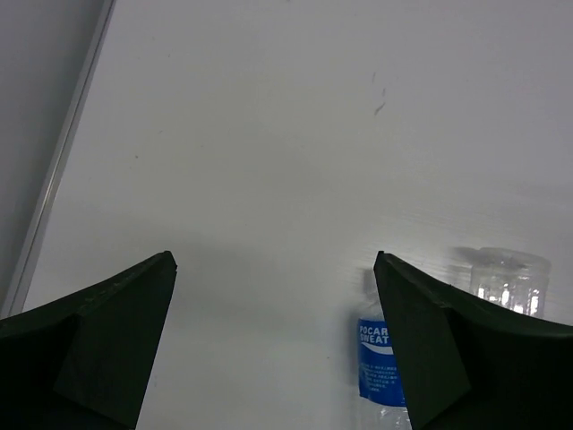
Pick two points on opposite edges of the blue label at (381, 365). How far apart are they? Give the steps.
Physical size ≈ 6.8 cm
Opposite edges: (380, 320), (382, 404)
Size in pixels = sqrt((382 - 380)^2 + (404 - 320)^2) = 84 px
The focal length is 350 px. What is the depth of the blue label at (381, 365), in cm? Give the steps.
Distance = focal length * physical size / size in pixels = 350 * 6.8 / 84 = 28.3 cm
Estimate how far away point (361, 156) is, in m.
0.387
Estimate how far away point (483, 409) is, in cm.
7.0
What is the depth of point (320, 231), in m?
0.378
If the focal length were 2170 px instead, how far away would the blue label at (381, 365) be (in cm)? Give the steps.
Distance = focal length * physical size / size in pixels = 2170 * 6.8 / 84 = 175.7 cm
